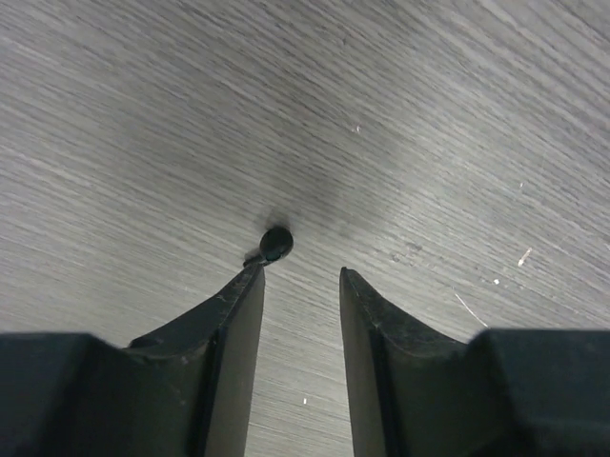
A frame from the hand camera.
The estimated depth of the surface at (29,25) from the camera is 12.0 cm.
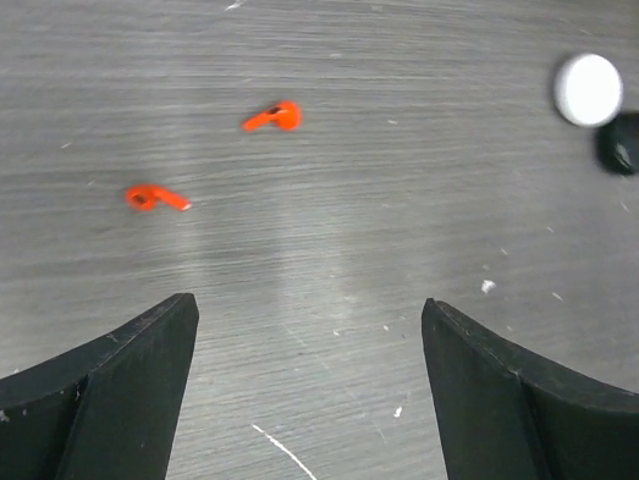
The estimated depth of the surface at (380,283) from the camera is 30.5 cm.
